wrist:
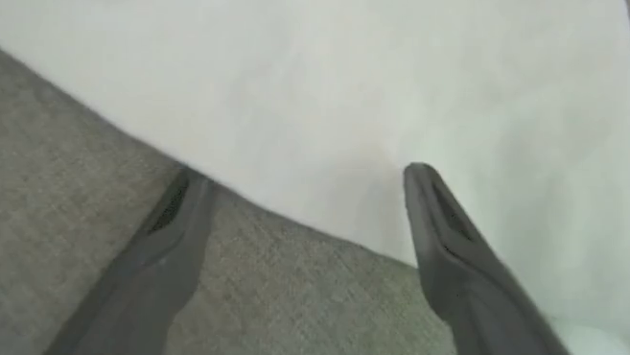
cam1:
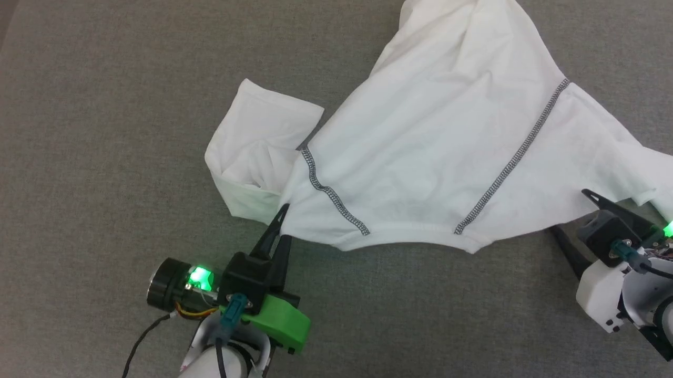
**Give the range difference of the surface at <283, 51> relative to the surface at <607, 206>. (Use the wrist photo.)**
That's about -2.3cm.

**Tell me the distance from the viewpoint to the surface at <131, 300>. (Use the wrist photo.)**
That's 6.8cm.

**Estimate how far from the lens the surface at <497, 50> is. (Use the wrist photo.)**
12.6cm.

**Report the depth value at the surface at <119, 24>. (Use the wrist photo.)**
The depth is 8.6cm.

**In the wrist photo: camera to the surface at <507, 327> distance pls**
Roughly 7.1cm.

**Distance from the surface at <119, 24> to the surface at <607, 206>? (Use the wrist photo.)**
It's about 12.3cm.

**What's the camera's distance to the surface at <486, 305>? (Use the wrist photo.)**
Roughly 7.5cm from the viewpoint.

